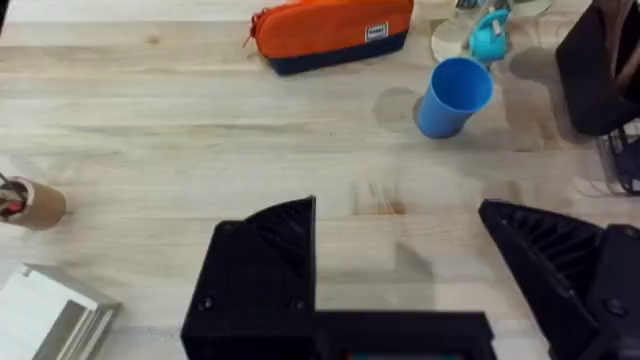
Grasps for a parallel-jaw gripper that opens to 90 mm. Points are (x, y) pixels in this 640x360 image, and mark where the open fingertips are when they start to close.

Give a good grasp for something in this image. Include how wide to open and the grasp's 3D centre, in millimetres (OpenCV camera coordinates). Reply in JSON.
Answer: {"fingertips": [[414, 98], [473, 126]], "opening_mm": 82, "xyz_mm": [161, -91, 463]}

